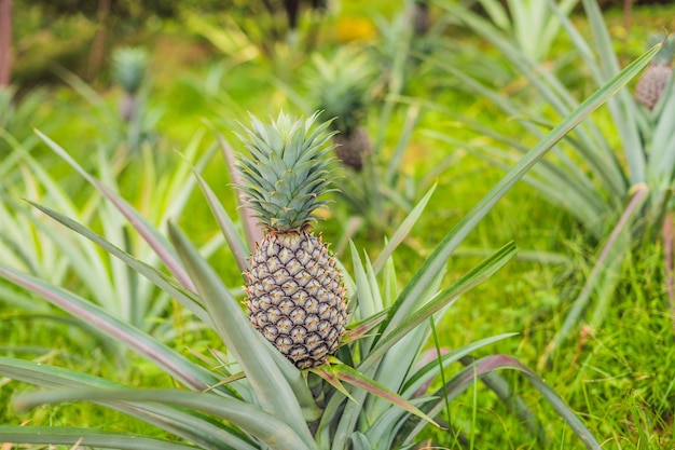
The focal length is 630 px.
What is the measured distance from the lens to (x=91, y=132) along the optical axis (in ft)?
16.2

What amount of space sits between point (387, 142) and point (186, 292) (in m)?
2.68

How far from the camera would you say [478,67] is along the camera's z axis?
12.5 feet

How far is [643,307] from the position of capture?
63.7 inches

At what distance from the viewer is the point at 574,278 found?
184 cm

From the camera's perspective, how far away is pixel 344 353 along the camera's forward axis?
1114mm

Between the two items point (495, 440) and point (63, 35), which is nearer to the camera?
point (495, 440)

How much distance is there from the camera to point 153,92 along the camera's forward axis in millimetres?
5910

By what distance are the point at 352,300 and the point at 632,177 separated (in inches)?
39.6

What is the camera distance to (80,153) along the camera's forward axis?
156 inches

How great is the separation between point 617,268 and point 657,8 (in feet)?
8.10

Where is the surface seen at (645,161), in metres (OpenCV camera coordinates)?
(0.85, -0.18, 1.73)

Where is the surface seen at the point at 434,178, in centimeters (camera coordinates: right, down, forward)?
(39, -19, 253)

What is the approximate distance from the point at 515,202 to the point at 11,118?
9.40 feet

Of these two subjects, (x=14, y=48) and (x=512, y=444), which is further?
(x=14, y=48)

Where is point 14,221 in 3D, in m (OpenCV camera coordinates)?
(-1.19, -0.01, 2.32)

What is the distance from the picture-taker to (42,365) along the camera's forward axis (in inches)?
37.1

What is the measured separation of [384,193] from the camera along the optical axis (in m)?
2.34

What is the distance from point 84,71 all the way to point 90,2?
79cm

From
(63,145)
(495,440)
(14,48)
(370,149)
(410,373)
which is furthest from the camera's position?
(14,48)

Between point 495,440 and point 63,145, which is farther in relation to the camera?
point 63,145

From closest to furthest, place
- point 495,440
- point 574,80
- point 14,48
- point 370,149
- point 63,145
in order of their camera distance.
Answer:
point 495,440
point 370,149
point 574,80
point 63,145
point 14,48

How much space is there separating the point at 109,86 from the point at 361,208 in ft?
16.7
